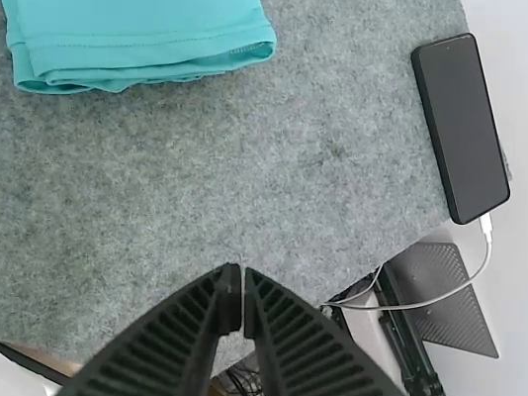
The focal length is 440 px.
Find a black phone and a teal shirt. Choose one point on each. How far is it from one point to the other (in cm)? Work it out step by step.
Black phone: pixel (462, 125), depth: about 41.3 cm
Teal shirt: pixel (130, 16), depth: about 24.0 cm
Offset in the image plane: about 25.3 cm
Depth offset = 41.3 - 24.0 = 17.3 cm
Distance = sqrt(offset in the image plane^2 + depth offset^2) = sqrt(25.3^2 + 17.3^2) = 30.6 cm
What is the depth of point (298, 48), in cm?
33.2
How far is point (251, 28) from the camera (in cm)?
27.2
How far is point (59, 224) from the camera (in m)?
0.251
